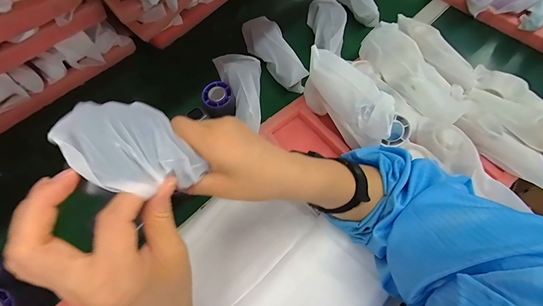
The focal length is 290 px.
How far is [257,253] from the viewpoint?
1.243 feet

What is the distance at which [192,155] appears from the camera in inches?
9.14

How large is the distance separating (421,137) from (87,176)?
1.483 ft

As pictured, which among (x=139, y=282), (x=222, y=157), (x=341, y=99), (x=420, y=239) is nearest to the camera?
(x=139, y=282)

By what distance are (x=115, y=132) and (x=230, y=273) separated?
0.827 feet

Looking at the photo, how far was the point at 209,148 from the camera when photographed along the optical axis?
23.2cm

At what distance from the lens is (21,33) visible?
43.1cm

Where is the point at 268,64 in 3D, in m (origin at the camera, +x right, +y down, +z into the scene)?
(-0.006, -0.174, 0.566)

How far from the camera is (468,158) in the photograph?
16.89 inches

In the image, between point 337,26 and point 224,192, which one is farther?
point 337,26

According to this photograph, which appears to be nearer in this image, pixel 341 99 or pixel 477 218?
pixel 477 218

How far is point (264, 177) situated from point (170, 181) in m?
0.079

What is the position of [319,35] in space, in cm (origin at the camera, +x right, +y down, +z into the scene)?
(9.7, -24.0, 58.8)

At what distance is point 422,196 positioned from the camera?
0.313m

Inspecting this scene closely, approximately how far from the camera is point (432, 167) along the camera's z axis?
1.149 feet

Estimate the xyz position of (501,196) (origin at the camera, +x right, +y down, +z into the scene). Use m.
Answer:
(0.310, 0.058, 0.395)

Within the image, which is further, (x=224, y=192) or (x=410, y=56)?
(x=410, y=56)

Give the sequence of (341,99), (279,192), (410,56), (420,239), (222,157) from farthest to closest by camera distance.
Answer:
(410,56) → (341,99) → (420,239) → (279,192) → (222,157)

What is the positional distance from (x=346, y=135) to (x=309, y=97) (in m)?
0.095

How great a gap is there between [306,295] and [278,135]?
0.244m

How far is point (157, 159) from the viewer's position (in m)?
0.196

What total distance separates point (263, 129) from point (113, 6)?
0.333 meters

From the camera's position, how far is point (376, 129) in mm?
415
